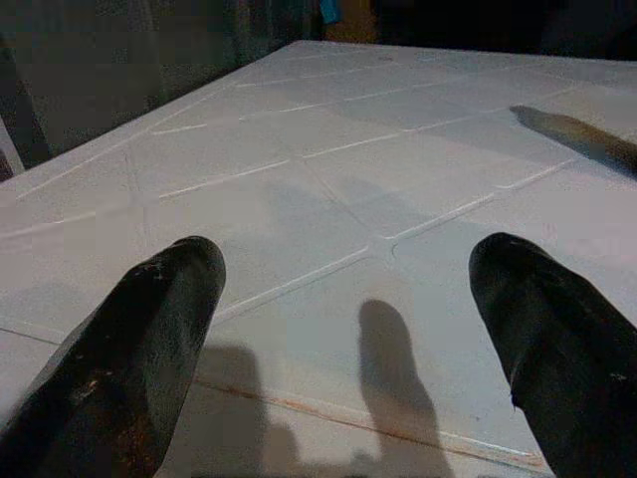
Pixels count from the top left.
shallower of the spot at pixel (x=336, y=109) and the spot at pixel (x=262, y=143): The spot at pixel (x=262, y=143).
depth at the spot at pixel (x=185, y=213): 24 centimeters.
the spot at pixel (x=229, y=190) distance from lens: 27 centimeters.
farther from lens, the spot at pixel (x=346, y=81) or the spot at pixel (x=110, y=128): The spot at pixel (x=346, y=81).
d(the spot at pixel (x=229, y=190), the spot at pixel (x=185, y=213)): 4 centimeters.
